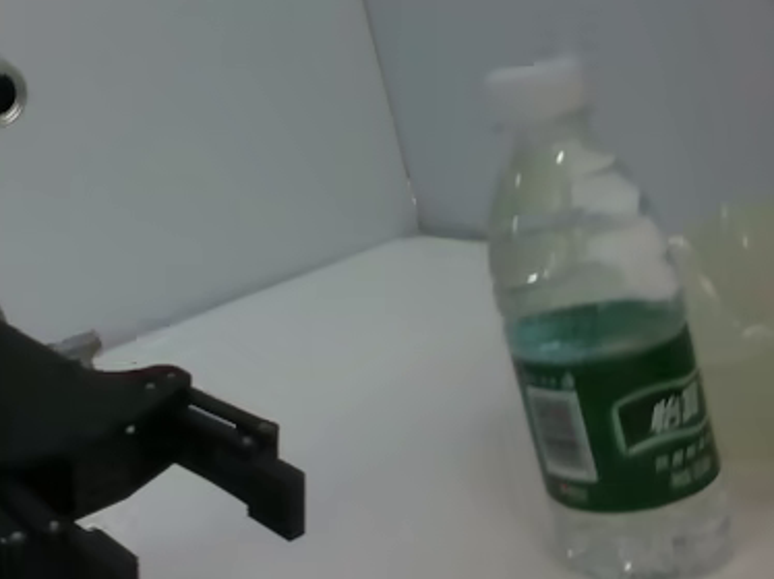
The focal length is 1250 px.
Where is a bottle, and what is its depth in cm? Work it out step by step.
Location: (607, 383)
Edges: (506, 341), (686, 302)
Size in pixels = √((686 - 506)² + (341 - 302)²) = 184 px
Physical size ≈ 5.9 cm
Depth = focal length × physical size / size in pixels = 1250 × 5.9 / 184 = 40.1 cm
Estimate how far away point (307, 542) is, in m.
0.520
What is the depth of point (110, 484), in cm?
37.9
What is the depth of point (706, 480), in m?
0.414
